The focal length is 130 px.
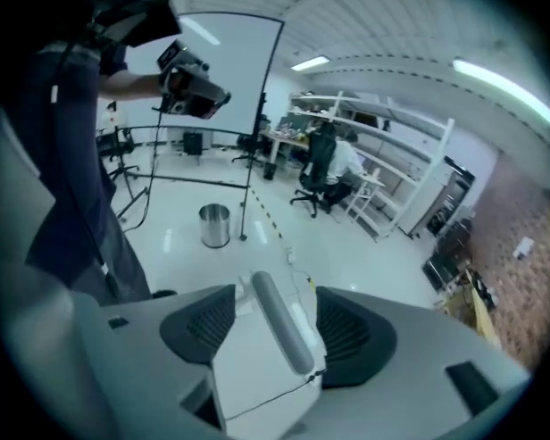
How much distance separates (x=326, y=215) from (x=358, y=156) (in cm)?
105.9

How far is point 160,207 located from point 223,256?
0.988 m

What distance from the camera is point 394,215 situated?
2619 millimetres

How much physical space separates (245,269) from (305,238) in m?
0.743

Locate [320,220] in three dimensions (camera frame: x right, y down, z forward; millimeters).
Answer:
(634, 12, 1802)

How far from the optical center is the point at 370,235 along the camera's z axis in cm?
186.9

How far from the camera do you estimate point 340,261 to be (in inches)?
51.71

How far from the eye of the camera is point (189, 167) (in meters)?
2.151

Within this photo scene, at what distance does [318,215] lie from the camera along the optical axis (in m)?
1.884

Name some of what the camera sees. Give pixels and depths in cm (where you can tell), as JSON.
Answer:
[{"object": "grip", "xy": [279, 320]}, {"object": "steel trash can", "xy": [214, 225], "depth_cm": 92.1}]

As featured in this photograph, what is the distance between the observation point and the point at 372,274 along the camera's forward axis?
1.261 meters

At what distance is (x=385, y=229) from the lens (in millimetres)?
1825

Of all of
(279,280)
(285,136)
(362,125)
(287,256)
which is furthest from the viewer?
(285,136)

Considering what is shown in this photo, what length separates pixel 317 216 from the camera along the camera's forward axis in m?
1.865

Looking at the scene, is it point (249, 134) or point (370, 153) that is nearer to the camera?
point (249, 134)

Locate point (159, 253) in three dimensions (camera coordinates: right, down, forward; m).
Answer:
(-0.927, 0.272, 0.875)

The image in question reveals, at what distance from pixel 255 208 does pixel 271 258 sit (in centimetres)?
72.4

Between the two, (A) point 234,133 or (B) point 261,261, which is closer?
(A) point 234,133
